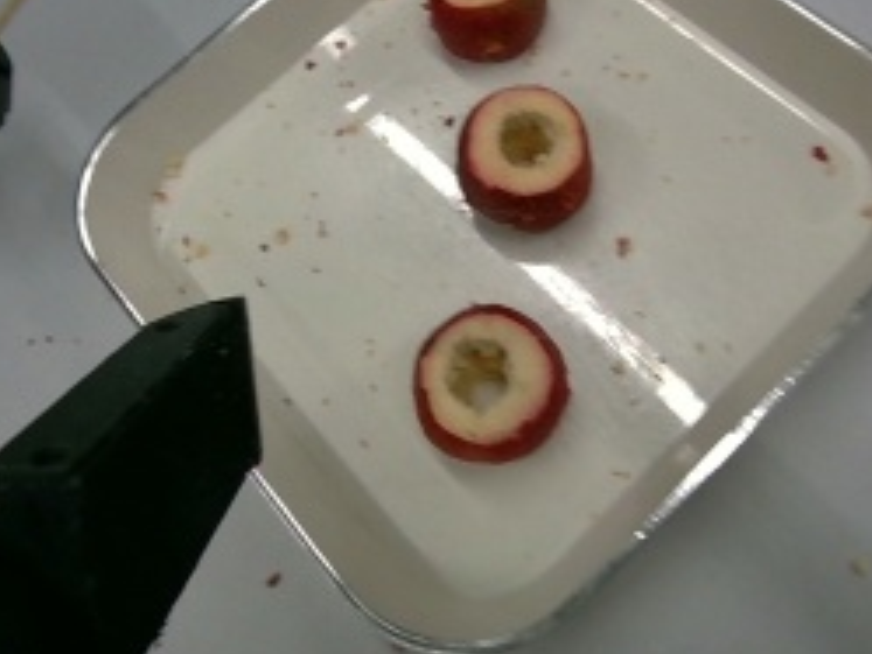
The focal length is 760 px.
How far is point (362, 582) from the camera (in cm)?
14.2
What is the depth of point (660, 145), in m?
0.17
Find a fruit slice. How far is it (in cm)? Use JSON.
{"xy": [492, 389], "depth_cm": 14.6}
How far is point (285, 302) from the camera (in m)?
0.18
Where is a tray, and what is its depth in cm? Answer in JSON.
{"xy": [271, 183], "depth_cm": 18.7}
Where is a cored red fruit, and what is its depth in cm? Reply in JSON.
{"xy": [523, 141], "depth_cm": 16.4}
